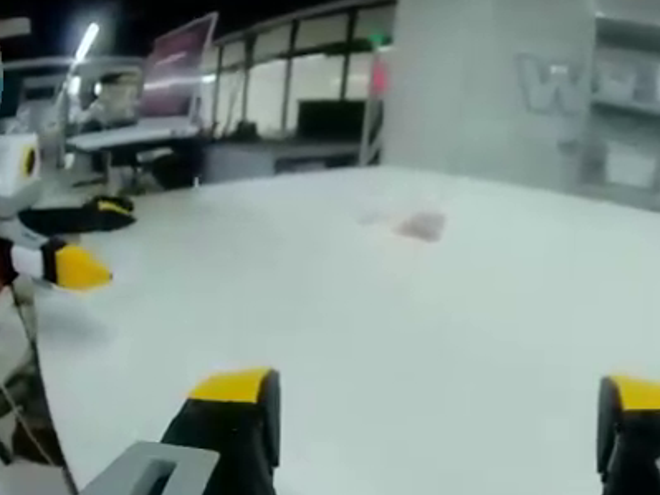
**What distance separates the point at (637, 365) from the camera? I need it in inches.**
7.0

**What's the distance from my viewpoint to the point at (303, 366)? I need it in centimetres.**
22.7

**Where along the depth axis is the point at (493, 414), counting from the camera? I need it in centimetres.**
17.1

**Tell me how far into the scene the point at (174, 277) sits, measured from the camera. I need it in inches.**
13.9

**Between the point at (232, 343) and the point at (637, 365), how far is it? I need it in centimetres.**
30.7

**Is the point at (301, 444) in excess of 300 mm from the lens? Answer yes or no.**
no

